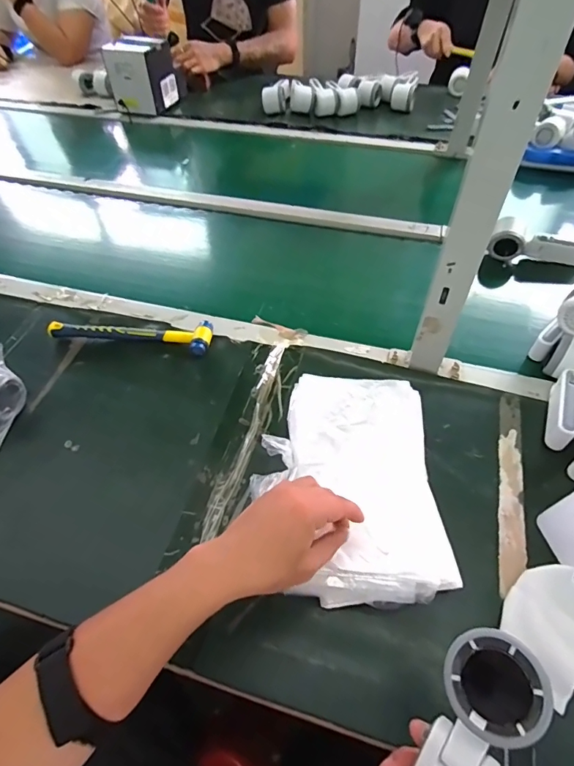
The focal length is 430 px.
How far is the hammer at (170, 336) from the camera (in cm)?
64.9
